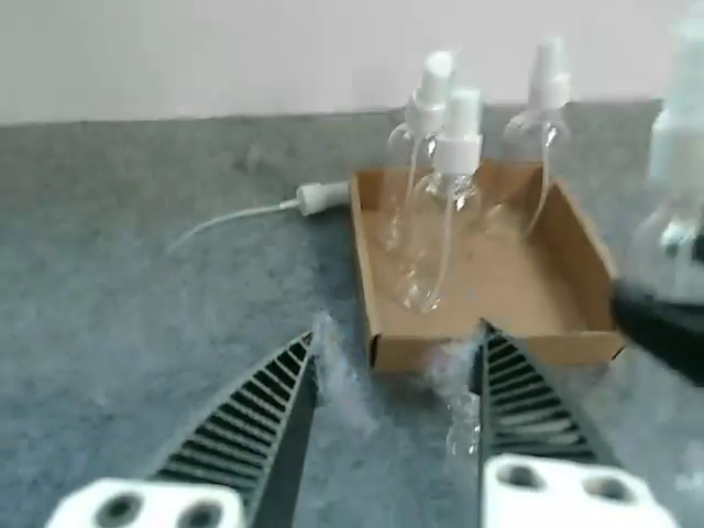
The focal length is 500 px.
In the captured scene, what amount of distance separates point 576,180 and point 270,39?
0.285 meters

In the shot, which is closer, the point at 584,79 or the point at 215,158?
the point at 215,158

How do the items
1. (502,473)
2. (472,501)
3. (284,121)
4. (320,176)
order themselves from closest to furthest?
(502,473) < (472,501) < (320,176) < (284,121)

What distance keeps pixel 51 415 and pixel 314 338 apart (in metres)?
0.214

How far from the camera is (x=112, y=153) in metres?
0.408

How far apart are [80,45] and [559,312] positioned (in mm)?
434

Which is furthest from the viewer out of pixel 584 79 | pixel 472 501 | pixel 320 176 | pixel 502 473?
pixel 584 79

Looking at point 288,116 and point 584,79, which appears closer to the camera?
point 288,116

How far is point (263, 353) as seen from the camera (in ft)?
0.956

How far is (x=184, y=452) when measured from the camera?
0.287 feet

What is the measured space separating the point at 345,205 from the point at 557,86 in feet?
0.528

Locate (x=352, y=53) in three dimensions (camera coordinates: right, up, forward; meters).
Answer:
(0.002, 0.190, 0.453)

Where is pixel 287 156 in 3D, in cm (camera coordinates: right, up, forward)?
(-5.2, 8.8, 41.1)

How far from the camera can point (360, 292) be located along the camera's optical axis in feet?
1.036

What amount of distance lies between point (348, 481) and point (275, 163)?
25.4 centimetres

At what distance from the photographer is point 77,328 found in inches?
11.81

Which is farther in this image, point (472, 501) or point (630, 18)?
point (630, 18)

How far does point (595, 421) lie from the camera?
10.62 inches

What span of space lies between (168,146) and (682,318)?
1.275 feet

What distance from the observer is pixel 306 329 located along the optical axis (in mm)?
303

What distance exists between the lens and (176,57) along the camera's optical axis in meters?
0.439

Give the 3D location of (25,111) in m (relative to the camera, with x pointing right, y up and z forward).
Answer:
(-0.299, 0.139, 0.458)

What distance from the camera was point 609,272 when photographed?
30.6 cm
